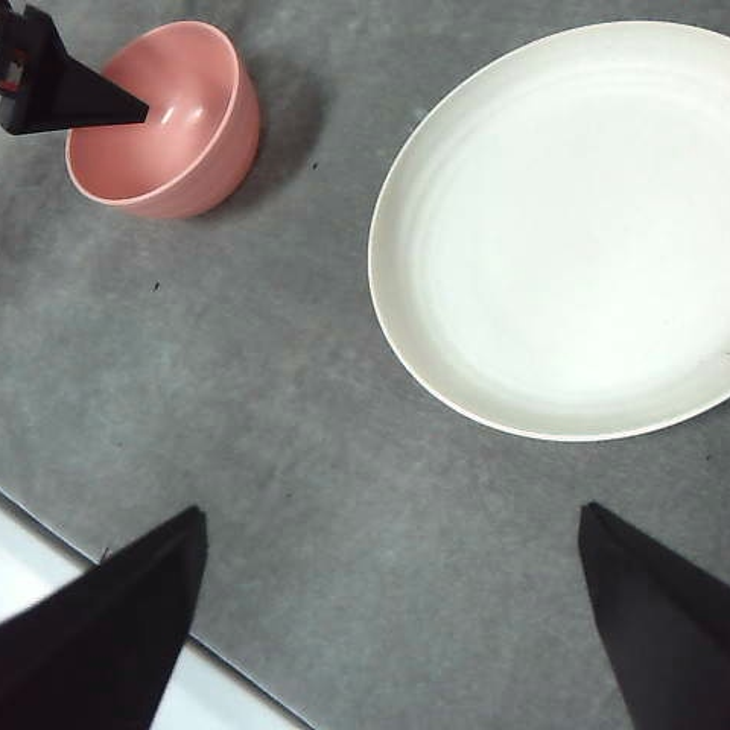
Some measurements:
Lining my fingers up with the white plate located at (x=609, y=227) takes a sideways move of 10.1 centimeters right.
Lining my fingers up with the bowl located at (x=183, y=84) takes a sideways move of 13.8 centimeters left.
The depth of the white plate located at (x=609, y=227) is 32.1 centimeters.
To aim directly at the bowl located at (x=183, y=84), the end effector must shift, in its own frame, up.
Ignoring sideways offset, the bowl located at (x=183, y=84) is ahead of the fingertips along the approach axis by 38.8 centimeters.
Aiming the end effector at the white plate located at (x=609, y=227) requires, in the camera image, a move up.
